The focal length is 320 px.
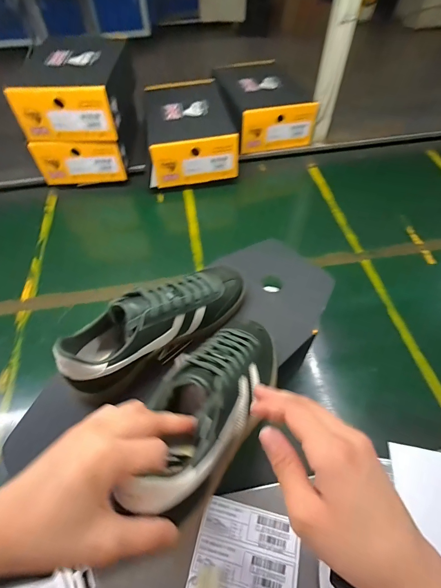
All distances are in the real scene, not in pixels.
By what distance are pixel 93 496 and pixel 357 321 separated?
1.663 ft

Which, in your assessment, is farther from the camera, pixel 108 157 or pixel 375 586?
pixel 108 157

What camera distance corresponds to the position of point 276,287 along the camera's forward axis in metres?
0.495

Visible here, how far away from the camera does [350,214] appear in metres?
0.811

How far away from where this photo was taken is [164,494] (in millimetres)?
225

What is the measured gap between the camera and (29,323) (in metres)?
0.597

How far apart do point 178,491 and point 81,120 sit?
2.414ft

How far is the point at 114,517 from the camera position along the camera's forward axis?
200 mm

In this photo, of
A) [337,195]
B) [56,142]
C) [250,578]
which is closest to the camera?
[250,578]

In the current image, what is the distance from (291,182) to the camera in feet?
2.938

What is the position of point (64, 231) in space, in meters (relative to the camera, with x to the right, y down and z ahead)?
(-0.428, -0.170, 0.876)

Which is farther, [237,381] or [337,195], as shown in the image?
[337,195]

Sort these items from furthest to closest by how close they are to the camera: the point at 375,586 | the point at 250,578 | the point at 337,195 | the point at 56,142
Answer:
the point at 337,195 > the point at 56,142 > the point at 250,578 > the point at 375,586

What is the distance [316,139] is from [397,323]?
56.8 cm

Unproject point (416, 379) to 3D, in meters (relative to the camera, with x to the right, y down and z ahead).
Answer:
(0.327, 0.144, 0.528)

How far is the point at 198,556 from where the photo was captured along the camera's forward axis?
0.367 meters

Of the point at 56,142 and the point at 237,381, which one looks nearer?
the point at 237,381

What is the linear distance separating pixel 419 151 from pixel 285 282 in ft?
2.232

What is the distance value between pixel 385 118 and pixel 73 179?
44.66 inches

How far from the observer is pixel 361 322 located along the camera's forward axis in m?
0.572

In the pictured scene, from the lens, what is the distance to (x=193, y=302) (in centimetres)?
40.5

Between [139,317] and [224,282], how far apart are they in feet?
0.456

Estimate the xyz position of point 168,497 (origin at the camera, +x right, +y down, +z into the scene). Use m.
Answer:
(-0.038, 0.147, 0.226)
